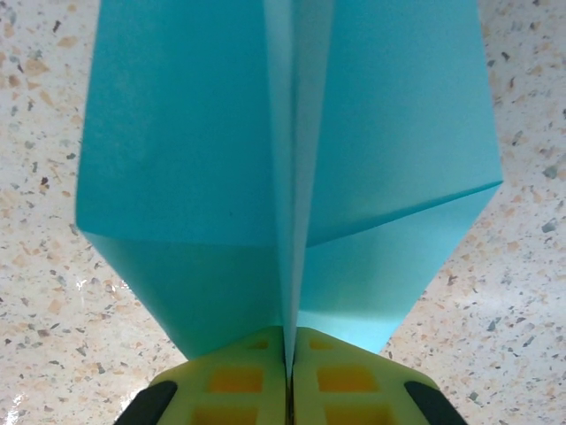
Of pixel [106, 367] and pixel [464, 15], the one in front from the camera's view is pixel [464, 15].
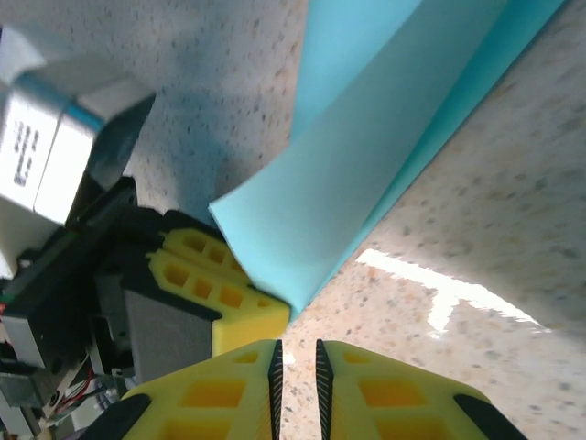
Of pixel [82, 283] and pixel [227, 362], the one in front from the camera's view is pixel [227, 362].
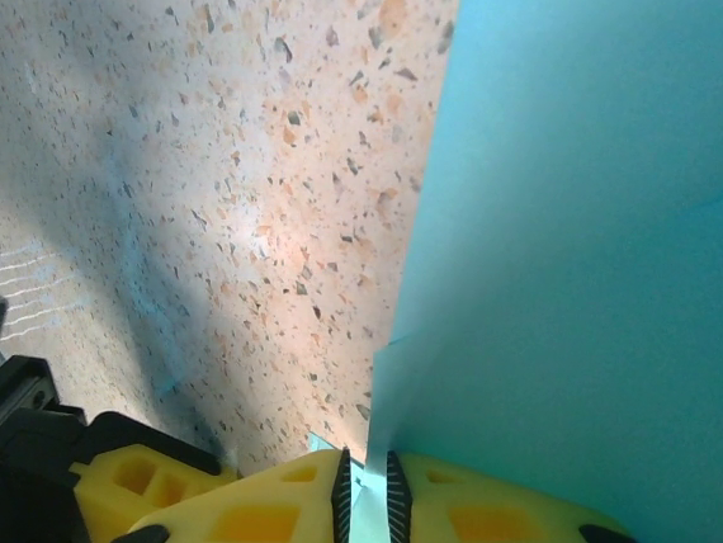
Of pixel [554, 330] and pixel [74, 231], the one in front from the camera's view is pixel [554, 330].
